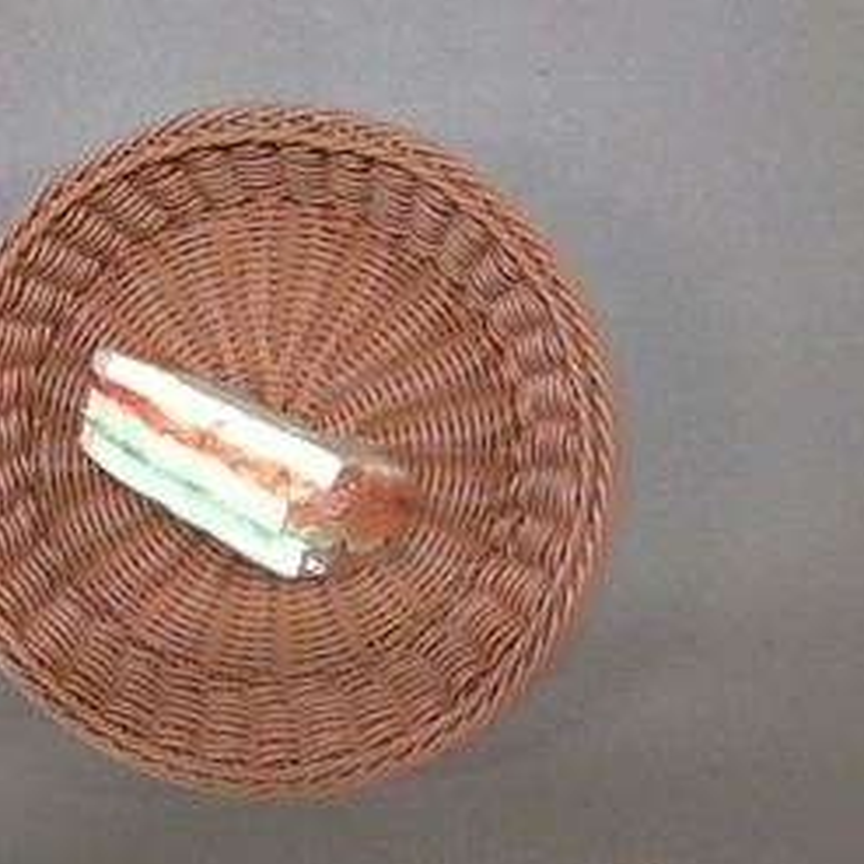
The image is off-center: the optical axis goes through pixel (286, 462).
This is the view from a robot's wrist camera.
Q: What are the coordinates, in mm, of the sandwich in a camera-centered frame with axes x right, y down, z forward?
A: (-16, 2, 520)
